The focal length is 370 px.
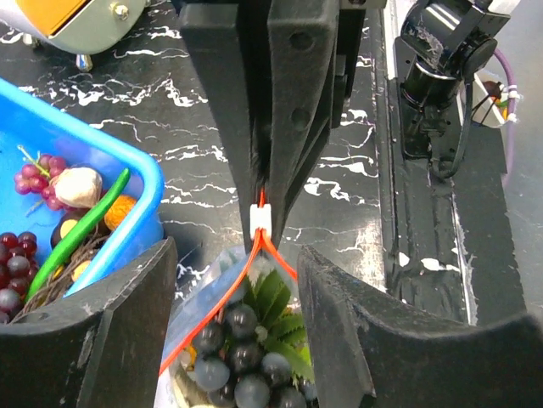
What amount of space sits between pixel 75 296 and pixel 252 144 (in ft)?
0.319

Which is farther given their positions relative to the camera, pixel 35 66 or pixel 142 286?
pixel 35 66

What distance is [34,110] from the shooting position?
36.2cm

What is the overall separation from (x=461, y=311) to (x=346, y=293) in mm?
349

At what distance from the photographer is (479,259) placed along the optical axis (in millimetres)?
404

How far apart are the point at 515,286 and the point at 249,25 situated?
39.2 cm

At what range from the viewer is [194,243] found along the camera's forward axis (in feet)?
1.392

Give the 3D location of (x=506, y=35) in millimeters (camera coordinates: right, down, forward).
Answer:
(325, -234, 536)

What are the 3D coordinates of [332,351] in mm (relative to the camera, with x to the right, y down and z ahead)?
(16, 39, 99)

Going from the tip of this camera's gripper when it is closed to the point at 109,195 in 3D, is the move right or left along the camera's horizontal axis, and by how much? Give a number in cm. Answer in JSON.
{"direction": "left", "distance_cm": 13.9}

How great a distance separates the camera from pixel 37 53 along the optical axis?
1.883ft

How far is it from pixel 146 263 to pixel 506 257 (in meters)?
0.408

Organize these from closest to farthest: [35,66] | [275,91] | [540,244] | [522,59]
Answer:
[275,91] → [540,244] → [522,59] → [35,66]

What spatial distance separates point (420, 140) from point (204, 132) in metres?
0.274

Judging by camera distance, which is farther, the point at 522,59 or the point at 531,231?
the point at 522,59

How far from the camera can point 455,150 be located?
45.1 cm

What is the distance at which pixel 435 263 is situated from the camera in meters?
0.406

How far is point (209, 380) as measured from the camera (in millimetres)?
183

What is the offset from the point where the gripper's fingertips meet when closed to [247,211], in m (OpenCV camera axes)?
(0.003, -0.017, 0.028)

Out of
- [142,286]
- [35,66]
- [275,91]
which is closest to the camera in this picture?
[142,286]

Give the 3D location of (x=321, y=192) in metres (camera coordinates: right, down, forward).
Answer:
(0.059, -0.014, 0.447)

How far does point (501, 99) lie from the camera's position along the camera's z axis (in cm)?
48.6

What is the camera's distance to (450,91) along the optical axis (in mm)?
457

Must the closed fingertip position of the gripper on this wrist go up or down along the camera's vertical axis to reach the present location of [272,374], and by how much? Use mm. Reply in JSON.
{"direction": "down", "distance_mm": 68}

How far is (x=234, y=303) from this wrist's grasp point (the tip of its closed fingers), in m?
0.060

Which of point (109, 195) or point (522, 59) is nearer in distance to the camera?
point (109, 195)

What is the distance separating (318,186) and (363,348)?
0.382 meters
